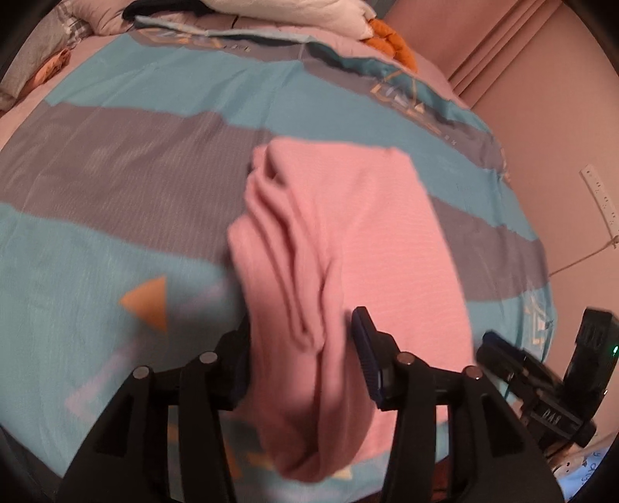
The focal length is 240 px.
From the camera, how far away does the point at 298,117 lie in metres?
0.264

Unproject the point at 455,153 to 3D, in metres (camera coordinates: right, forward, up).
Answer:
(0.365, 0.479, 0.250)

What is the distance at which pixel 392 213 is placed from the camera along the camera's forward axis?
0.571 ft

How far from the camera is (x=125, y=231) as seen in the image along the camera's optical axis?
5.02 inches

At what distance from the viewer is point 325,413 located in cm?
9.5

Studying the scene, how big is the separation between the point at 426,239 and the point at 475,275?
16.6cm

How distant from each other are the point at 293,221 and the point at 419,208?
0.126m

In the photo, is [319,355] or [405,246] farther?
[405,246]

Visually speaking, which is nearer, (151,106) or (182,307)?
(182,307)

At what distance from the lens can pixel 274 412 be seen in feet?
0.330

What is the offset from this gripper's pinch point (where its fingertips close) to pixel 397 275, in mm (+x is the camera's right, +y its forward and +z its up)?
(59, 23, 20)

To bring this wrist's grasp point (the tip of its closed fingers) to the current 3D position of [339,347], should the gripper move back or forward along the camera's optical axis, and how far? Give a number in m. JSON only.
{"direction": "back", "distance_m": 0.025}

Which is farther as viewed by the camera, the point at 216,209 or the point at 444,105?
the point at 444,105

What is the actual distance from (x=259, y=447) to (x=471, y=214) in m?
0.441

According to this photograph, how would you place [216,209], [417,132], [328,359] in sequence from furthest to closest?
[417,132] > [216,209] > [328,359]

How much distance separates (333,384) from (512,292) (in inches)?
15.19

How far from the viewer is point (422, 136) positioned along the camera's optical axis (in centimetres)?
42.3

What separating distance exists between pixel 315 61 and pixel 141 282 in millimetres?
524

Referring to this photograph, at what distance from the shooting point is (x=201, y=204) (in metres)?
0.161

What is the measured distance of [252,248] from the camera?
12.8 centimetres

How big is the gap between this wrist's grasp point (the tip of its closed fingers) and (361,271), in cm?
4.1

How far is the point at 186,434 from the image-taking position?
4.2 cm

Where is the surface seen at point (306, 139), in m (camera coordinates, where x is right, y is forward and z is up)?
(-0.004, 0.248, 0.129)

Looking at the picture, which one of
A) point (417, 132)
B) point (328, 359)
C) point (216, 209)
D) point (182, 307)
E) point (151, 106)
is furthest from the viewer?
point (417, 132)

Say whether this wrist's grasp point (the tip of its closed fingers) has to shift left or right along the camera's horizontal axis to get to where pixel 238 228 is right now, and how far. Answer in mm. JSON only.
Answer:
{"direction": "left", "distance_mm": 41}

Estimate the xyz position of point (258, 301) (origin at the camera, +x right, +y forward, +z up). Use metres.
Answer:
(-0.026, 0.116, -0.024)

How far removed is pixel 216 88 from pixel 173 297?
26.5 centimetres
